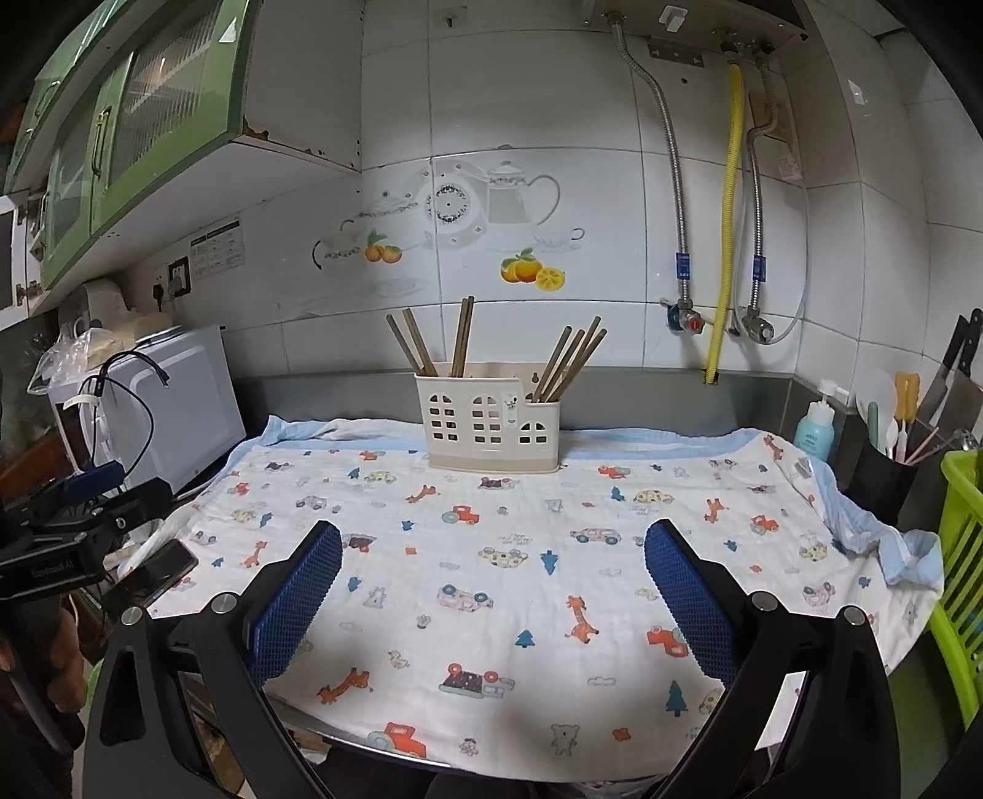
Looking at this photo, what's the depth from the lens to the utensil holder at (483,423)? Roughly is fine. 510 millimeters
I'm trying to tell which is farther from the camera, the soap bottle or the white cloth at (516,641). The soap bottle
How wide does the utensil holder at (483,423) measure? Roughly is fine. 190 millimeters
